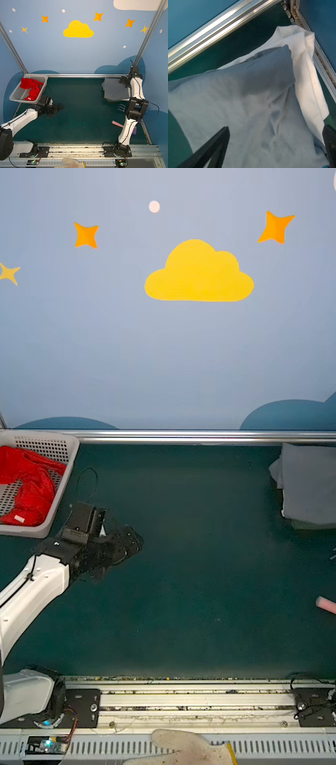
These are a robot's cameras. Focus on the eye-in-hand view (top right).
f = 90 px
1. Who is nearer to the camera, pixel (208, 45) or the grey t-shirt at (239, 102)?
The grey t-shirt at (239, 102) is nearer the lens.
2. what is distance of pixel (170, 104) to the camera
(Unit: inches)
About 7.0 inches.
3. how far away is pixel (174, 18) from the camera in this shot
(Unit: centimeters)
25.3 centimeters.
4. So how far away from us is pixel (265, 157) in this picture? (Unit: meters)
Around 0.149 meters.
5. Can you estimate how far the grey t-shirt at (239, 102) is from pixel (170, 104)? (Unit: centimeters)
About 11.2 centimeters.
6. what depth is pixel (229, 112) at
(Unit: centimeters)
It's 15.8 centimeters away.
